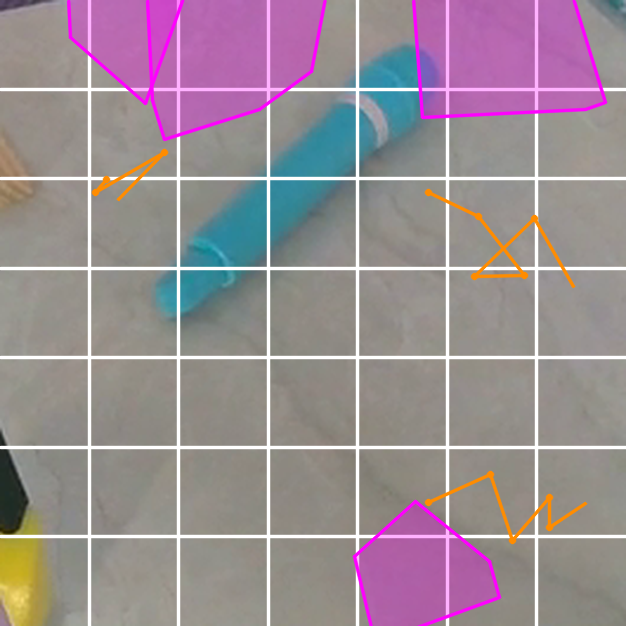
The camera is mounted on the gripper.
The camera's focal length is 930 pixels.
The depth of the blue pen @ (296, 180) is 50 cm.
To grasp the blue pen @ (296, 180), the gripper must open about 3 cm.
